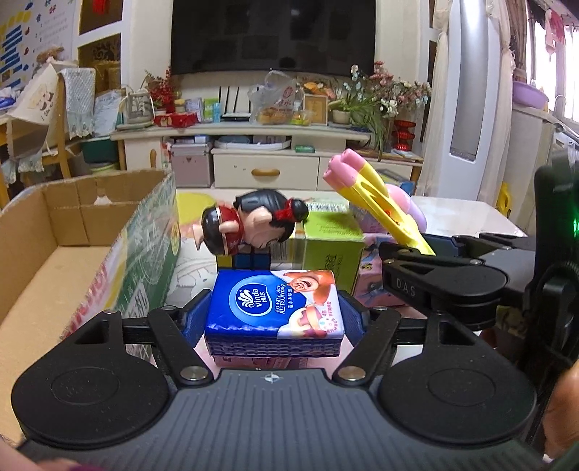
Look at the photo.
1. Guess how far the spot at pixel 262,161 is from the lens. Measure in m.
1.265 metres
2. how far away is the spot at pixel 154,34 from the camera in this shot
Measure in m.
1.160 metres
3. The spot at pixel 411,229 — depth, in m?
0.189 metres
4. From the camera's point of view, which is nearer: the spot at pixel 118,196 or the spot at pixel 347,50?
the spot at pixel 118,196
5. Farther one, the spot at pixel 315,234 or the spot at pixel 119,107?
the spot at pixel 119,107
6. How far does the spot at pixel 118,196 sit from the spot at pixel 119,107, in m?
1.412 metres
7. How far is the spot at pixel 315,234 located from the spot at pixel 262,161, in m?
1.124 metres
